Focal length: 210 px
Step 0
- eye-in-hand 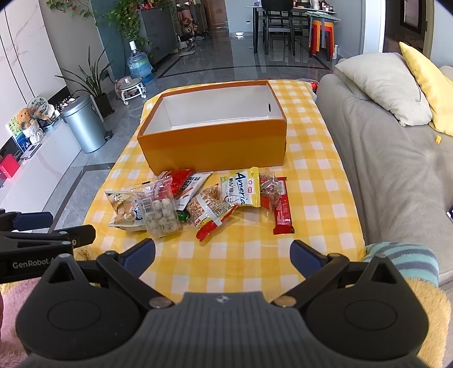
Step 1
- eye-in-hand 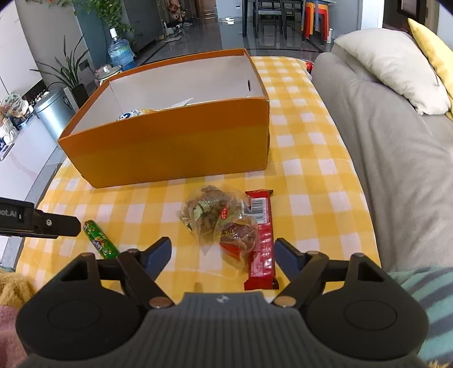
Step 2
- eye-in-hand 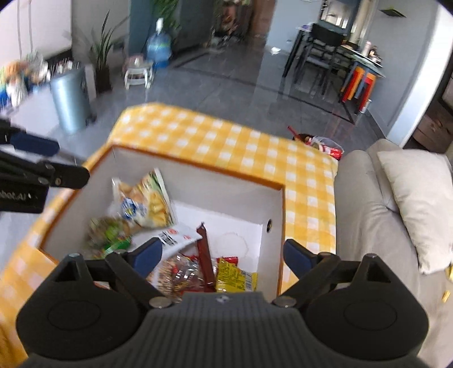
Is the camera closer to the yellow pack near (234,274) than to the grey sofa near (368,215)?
yes
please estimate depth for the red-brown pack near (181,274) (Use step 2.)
10.0 inches
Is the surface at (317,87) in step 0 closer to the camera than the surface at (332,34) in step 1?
yes
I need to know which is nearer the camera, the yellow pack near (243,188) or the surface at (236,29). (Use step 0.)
the yellow pack near (243,188)
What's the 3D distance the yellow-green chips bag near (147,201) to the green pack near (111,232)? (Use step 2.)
3.1 inches
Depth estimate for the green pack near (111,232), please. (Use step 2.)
11.5 inches
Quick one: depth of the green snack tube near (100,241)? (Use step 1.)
9.3 inches
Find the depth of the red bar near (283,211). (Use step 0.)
14.2 inches
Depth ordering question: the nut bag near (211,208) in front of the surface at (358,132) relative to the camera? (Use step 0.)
yes
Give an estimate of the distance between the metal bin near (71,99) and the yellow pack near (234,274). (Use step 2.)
52.8 inches
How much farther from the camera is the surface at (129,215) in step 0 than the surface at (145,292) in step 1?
11.1 inches
